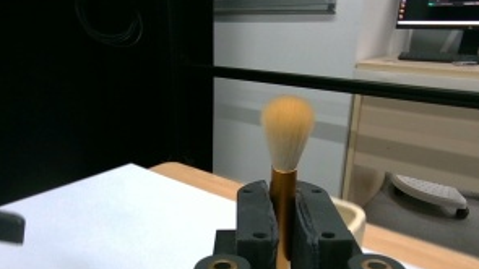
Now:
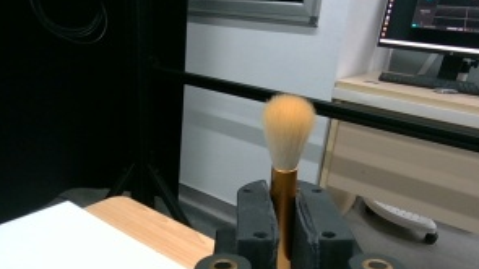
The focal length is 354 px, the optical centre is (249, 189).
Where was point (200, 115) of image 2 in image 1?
[229, 109]
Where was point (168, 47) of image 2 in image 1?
[197, 45]
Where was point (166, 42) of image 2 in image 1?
[195, 41]
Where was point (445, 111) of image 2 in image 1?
[464, 80]
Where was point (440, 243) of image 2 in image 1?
[472, 218]
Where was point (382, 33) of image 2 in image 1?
[399, 15]
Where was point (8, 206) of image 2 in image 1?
hidden
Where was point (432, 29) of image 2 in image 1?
[449, 6]
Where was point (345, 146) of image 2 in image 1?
[369, 125]
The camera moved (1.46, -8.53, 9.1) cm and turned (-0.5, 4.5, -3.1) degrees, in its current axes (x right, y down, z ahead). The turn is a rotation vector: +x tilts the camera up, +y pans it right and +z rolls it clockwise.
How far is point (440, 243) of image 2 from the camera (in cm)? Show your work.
In image 1: (472, 218)
Lens distortion: small
With the camera's turn undone = (472, 218) rotated by (0.5, -4.5, 3.1) degrees = (433, 224)
Parallax in y = 224 − 243 = -19 px
Pixels from centre = 224 − 189 = 35 px
Depth = (focal length × move down − pixels from centre × move ahead) / parallax = (354 × (-8.53) − 35 × 9.1) / (-19) = (-3019.62 − 318.5) / (-19) = -3338.12 / (-19) = 175.7 cm
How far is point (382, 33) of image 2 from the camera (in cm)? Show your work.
In image 1: (399, 15)
Lens distortion: small
With the camera's turn undone = (399, 15) rotated by (0.5, -4.5, 3.1) degrees = (377, 24)
Parallax in y = 24 − 33 = -9 px, too small to triangulate
Depth by eye ≈ 152.0 cm
